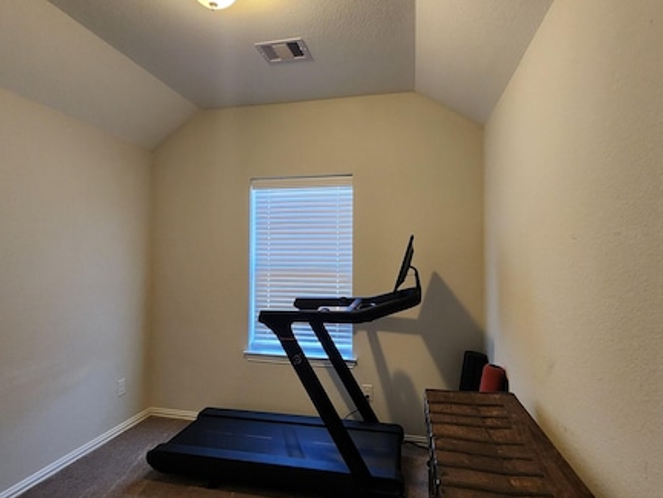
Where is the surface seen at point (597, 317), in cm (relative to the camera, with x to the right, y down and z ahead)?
(72, 19, 106)

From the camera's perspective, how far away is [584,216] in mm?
1157

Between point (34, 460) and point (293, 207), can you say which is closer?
point (34, 460)

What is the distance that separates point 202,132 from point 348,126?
123 cm

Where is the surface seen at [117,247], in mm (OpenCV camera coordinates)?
(-1674, -12, 2812)

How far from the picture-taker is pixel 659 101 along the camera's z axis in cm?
81

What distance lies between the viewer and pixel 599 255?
3.47ft

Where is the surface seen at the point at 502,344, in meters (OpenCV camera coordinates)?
(0.93, 0.52, 2.11)

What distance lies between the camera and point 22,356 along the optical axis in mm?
2071

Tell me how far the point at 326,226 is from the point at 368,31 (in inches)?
54.4

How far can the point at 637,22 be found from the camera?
2.89 ft

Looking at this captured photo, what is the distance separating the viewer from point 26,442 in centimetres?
208

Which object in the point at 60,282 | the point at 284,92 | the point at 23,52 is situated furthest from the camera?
the point at 284,92

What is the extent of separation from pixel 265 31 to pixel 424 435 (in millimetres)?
2856

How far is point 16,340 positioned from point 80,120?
1.48 metres

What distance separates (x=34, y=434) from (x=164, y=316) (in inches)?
46.6

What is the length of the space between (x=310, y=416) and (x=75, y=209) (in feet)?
7.37

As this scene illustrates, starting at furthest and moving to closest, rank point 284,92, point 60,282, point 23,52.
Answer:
point 284,92, point 60,282, point 23,52

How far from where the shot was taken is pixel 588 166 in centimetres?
112

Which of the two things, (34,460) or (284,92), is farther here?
(284,92)

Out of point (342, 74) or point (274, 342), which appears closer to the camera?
point (342, 74)

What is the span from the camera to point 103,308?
106 inches

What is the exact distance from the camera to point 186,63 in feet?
7.72
